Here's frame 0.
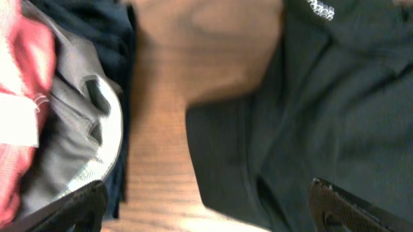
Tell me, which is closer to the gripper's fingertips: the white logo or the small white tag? small white tag
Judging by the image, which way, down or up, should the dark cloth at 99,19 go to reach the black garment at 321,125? down
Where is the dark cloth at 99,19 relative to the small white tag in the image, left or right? right
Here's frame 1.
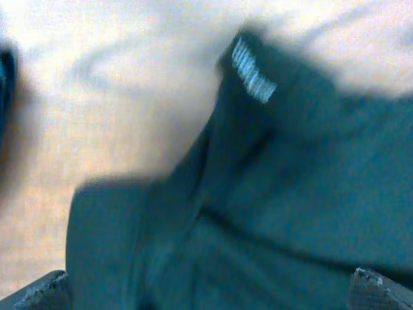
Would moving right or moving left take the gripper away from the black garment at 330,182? left
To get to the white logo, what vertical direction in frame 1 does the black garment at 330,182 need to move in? up
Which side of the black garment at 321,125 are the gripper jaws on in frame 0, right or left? left
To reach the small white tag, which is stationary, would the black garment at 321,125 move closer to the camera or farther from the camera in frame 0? closer
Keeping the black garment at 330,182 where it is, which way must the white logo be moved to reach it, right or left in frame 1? right
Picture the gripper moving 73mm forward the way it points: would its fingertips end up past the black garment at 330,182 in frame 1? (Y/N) N
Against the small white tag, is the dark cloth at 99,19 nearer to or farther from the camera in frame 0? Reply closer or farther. farther
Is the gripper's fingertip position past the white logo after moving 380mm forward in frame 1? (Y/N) Y
